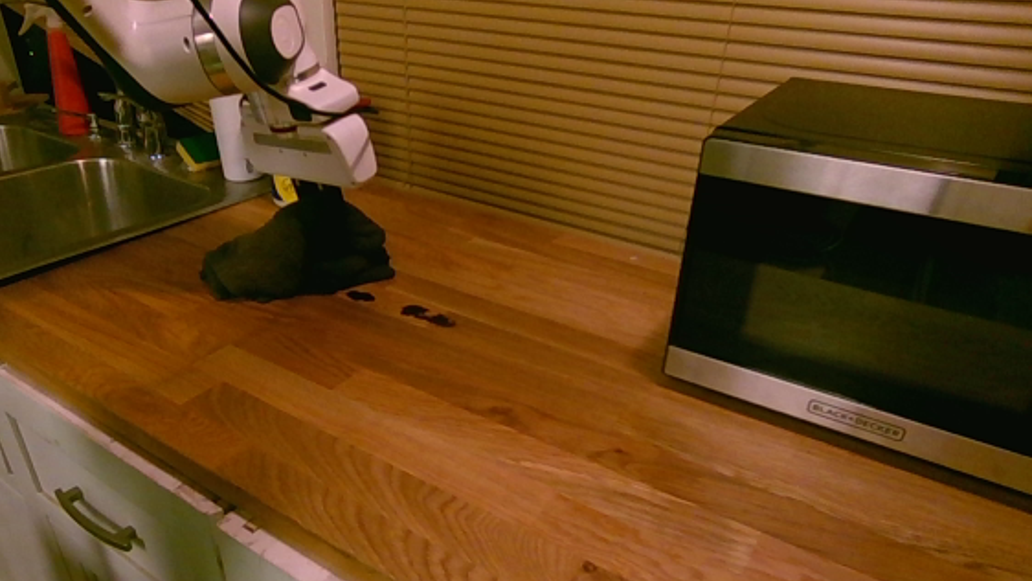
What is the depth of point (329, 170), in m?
0.805
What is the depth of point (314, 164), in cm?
81.8
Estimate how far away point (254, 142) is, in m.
0.875
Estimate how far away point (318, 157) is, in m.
0.805
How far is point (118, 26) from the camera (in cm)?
64.3
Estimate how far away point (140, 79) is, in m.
0.679
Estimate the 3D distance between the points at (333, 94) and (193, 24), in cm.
15.4
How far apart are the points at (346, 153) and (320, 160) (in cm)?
5.4
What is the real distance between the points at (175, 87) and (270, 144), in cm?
17.8
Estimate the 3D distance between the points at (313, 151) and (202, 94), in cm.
14.3
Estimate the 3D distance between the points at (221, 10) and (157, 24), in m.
0.065
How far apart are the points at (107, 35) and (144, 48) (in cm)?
3.5
